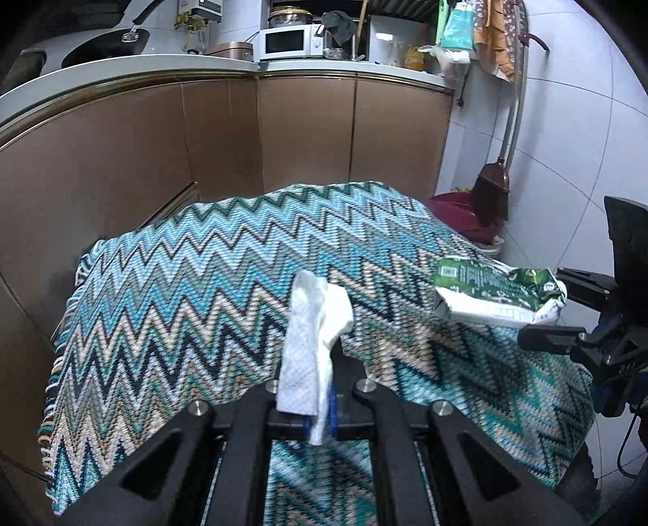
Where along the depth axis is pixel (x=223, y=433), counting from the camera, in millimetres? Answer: 65
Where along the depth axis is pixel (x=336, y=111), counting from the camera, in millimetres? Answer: 955
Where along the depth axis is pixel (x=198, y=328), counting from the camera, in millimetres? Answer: 216
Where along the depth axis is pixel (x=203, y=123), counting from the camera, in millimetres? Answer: 588
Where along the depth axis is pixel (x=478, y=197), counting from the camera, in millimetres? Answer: 741
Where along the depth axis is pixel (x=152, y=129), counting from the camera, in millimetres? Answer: 394
